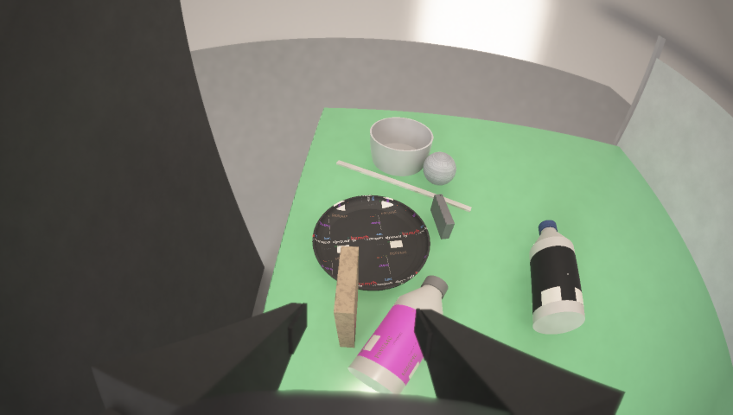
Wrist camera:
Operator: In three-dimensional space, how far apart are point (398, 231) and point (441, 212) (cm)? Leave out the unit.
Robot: 6.8
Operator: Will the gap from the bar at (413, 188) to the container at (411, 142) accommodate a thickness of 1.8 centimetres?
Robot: No
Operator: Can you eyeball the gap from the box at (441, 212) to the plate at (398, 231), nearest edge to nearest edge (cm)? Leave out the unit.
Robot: 2.1
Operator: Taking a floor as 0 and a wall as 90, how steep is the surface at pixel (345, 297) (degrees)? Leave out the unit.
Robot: 0
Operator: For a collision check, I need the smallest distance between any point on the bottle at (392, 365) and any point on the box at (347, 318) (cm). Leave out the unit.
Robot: 1.2
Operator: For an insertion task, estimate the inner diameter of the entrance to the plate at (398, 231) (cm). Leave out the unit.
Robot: 15.5
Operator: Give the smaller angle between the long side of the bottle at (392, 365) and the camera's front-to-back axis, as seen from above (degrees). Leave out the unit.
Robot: 32
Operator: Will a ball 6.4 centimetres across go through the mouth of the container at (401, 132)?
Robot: Yes
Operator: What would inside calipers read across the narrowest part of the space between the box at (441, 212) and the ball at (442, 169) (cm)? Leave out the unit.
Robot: 4.0
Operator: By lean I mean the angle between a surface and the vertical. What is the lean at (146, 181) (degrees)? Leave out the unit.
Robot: 0
